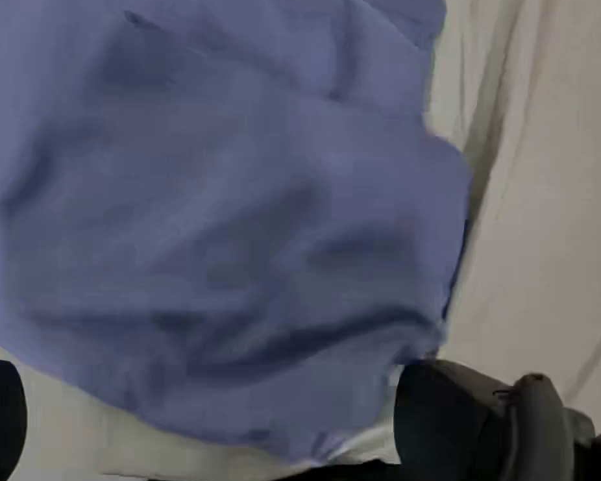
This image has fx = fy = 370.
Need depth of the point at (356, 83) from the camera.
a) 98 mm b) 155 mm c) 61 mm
b) 155 mm
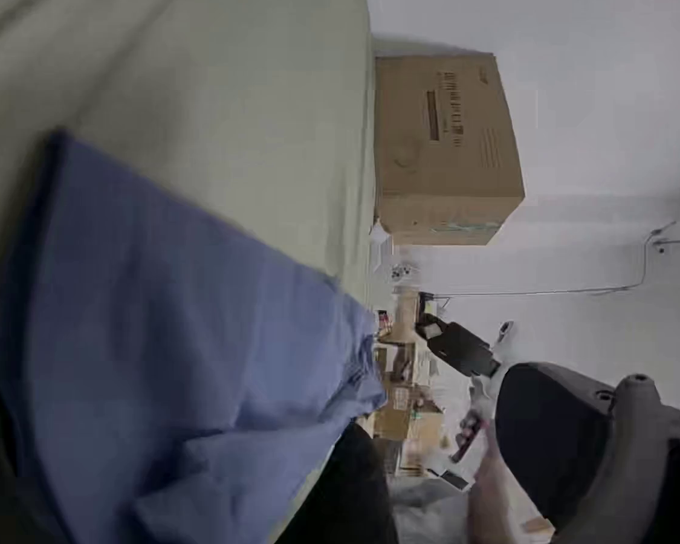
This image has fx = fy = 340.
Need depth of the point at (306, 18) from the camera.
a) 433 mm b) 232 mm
b) 232 mm
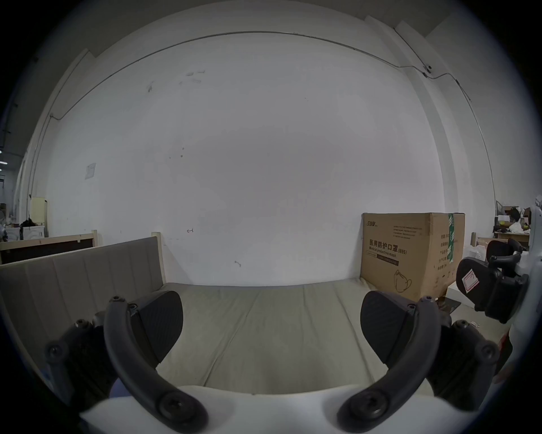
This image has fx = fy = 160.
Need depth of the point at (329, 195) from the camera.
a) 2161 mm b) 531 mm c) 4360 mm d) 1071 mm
d) 1071 mm
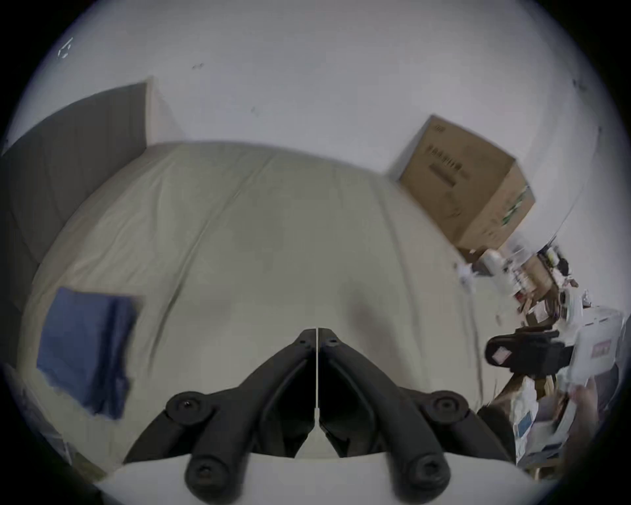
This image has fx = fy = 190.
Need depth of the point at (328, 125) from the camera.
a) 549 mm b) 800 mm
b) 800 mm
